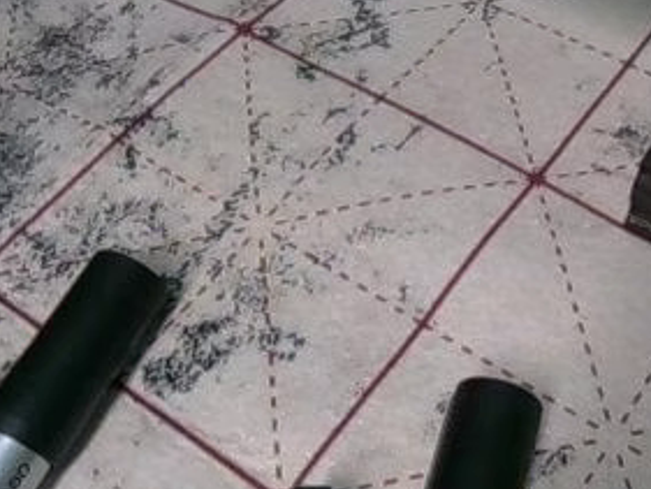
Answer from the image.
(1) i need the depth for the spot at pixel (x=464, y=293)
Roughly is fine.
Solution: Close to 0.21 metres.
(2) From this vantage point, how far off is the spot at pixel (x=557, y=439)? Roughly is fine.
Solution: I'd say 0.19 metres.
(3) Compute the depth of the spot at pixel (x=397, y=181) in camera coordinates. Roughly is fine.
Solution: Its depth is about 0.23 metres.
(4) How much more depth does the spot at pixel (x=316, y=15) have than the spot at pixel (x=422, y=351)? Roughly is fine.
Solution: Roughly 0.07 metres farther from the camera.
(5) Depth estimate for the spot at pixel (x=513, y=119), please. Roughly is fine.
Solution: The camera is 0.24 metres from the spot at pixel (x=513, y=119).
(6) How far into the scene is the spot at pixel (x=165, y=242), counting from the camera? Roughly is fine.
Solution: Maybe 0.23 metres.
